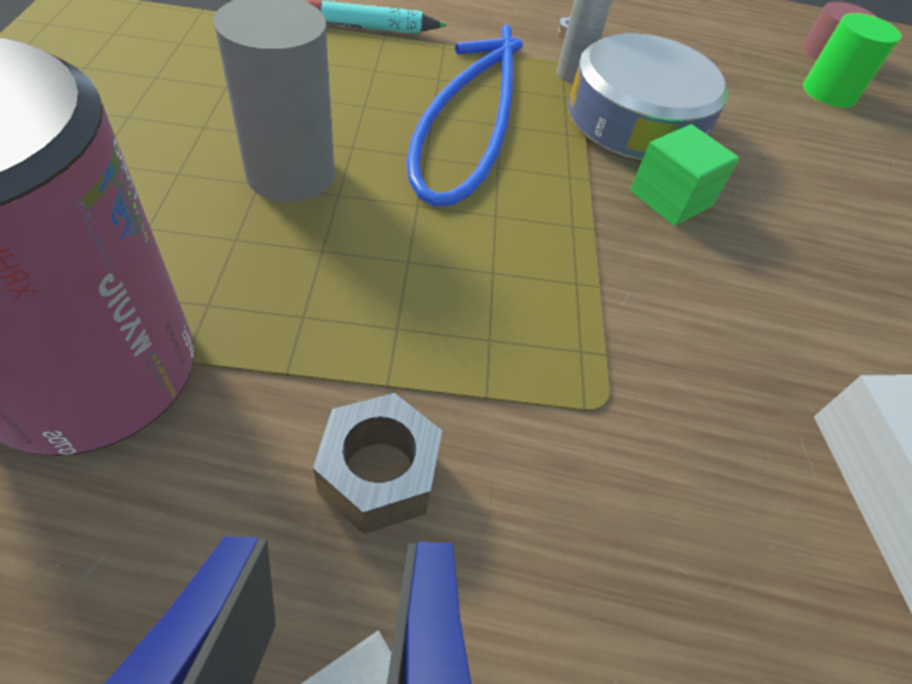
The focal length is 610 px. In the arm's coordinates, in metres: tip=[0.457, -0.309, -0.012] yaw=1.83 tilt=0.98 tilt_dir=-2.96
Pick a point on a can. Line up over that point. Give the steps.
Can: pixel (76, 271)
Spot straight below the gripper: (349, 643)
Offset right in the image ≈ -0.076 m
Offset up in the image ≈ 0.069 m
Image right, in the arm's axes = (cos(yaw), sin(yaw)) = (cos(1.83), sin(1.83)) = (-0.256, 0.967)
Image up, in the arm's axes = (-sin(yaw), cos(yaw)) = (-0.967, -0.256)
Move = offset right × image right + offset up × image up = -0.076 × (-0.256, 0.967) + 0.069 × (-0.967, -0.256) = (-0.047, -0.091) m
Goal = tip + move = (0.457, -0.309) + (-0.047, -0.091) = (0.410, -0.400) m
Length of the move = √((-0.047)² + (-0.091)²) = 0.102 m
Lined up already (within 0.02 m)? 0.102 ≥ 0.02, so no
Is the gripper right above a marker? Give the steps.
Marker: pixel (376, 17)
Spot straight below the gripper: (349, 643)
Offset right in the image ≈ -0.029 m (measured in the arm's xy plane; from this camera angle, the point appears right of the landing spot)
Offset up in the image ≈ 0.366 m
Image right, in the arm's axes = (cos(yaw), sin(yaw)) = (cos(1.83), sin(1.83)) = (-0.256, 0.967)
Image up, in the arm's axes = (-sin(yaw), cos(yaw)) = (-0.967, -0.256)
Move = offset right × image right + offset up × image up = -0.029 × (-0.256, 0.967) + 0.366 × (-0.967, -0.256) = (-0.346, -0.122) m
Goal = tip + move = (0.457, -0.309) + (-0.346, -0.122) = (0.111, -0.431) m
Length of the move = √((-0.346)² + (-0.122)²) = 0.367 m
Lined up (within 0.02 m)? 0.367 ≥ 0.02, so no
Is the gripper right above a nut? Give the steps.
Nut: pixel (362, 433)
Spot straight below the gripper: (349, 643)
Offset right in the image ≈ -0.003 m
Offset up in the image ≈ 0.066 m
Image right, in the arm's axes = (cos(yaw), sin(yaw)) = (cos(1.83), sin(1.83)) = (-0.256, 0.967)
Image up, in the arm's axes = (-sin(yaw), cos(yaw)) = (-0.967, -0.256)
Move = offset right × image right + offset up × image up = -0.003 × (-0.256, 0.967) + 0.066 × (-0.967, -0.256) = (-0.063, -0.020) m
Goal = tip + move = (0.457, -0.309) + (-0.063, -0.020) = (0.394, -0.329) m
Length of the move = √((-0.063)² + (-0.020)²) = 0.066 m
Lined up (within 0.02 m)? 0.066 ≥ 0.02, so no
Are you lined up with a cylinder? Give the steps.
Cylinder: pixel (278, 94)
Spot straight below the gripper: (349, 643)
Offset right in the image ≈ -0.052 m
Offset up in the image ≈ 0.193 m
Image right, in the arm's axes = (cos(yaw), sin(yaw)) = (cos(1.83), sin(1.83)) = (-0.256, 0.967)
Image up, in the arm's axes = (-sin(yaw), cos(yaw)) = (-0.967, -0.256)
Move = offset right × image right + offset up × image up = -0.052 × (-0.256, 0.967) + 0.193 × (-0.967, -0.256) = (-0.173, -0.100) m
Goal = tip + move = (0.457, -0.309) + (-0.173, -0.100) = (0.284, -0.409) m
Length of the move = √((-0.173)² + (-0.100)²) = 0.200 m
Lined up (within 0.02 m)? 0.200 ≥ 0.02, so no
